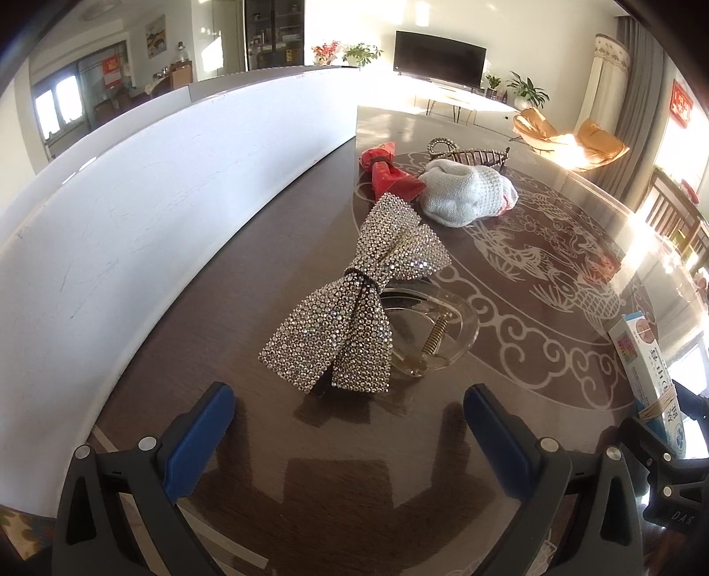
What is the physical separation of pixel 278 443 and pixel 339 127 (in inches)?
12.13

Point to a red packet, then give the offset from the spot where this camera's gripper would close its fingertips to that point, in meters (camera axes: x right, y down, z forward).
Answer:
(388, 175), offset (0.031, -0.133, 0.054)

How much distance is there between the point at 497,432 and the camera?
0.076 metres

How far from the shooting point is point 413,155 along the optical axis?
280mm

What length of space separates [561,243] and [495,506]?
0.234 meters

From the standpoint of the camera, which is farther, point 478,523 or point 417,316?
point 417,316

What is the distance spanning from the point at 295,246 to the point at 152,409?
5.16 inches

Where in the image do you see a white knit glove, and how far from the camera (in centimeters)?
(465, 197), 16.4 centimeters

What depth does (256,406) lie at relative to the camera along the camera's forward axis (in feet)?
0.366

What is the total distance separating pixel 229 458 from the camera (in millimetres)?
96

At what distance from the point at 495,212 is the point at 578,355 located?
13.0 centimetres

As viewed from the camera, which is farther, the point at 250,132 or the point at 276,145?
the point at 276,145

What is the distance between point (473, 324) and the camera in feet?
0.462

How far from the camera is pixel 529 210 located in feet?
0.747

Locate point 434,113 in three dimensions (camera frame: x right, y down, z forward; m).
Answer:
(0.843, -1.856, 2.029)

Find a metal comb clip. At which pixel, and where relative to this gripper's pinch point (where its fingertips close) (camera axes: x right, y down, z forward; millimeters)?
[470, 153], offset (113, -175, 71)

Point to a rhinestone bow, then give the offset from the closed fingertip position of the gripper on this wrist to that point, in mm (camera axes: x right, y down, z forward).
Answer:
(355, 301), offset (3, -37, -44)

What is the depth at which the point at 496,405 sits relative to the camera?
8.6 centimetres

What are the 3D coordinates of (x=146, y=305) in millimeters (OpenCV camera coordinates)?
(-111, -1, 121)

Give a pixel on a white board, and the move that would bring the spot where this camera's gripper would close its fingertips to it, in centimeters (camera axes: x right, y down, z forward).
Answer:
[155, 208], offset (-9.6, -8.4, -2.4)

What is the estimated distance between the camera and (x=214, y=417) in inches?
3.46

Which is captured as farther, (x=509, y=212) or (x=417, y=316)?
(x=509, y=212)
